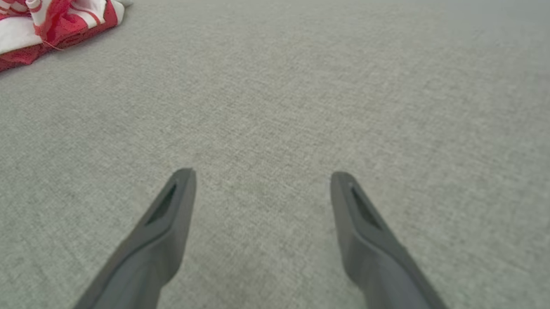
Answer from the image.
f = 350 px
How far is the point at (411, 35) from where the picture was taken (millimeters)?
About 233 mm
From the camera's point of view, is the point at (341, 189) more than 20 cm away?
Nope
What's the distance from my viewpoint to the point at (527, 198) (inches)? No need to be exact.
About 5 in
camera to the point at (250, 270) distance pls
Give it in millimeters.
About 114 mm
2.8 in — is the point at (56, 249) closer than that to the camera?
Nope
